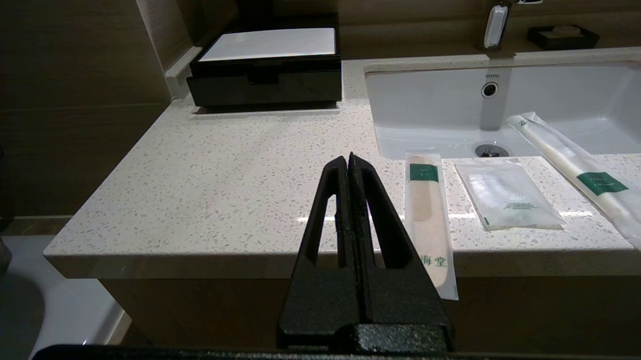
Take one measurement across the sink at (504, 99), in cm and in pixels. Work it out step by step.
Physical size: about 15.2 cm
Edges: (503, 67), (506, 150)
Size in pixels = sqrt((506 - 503)^2 + (150 - 67)^2) = 83 px
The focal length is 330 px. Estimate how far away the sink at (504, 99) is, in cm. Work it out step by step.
Depth = focal length * physical size / size in pixels = 330 * 15.2 / 83 = 60.4 cm
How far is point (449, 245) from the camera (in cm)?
27.1
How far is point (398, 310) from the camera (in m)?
0.074
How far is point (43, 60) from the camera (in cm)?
50.8
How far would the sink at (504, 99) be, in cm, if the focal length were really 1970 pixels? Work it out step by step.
Depth = focal length * physical size / size in pixels = 1970 * 15.2 / 83 = 360.8 cm
